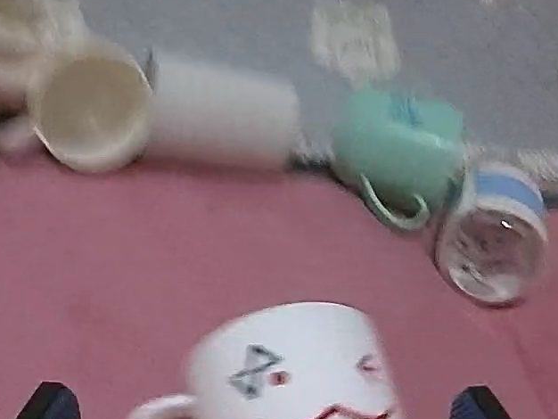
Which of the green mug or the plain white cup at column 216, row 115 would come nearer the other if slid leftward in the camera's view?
the green mug
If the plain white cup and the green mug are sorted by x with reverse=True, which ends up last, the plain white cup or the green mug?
the plain white cup
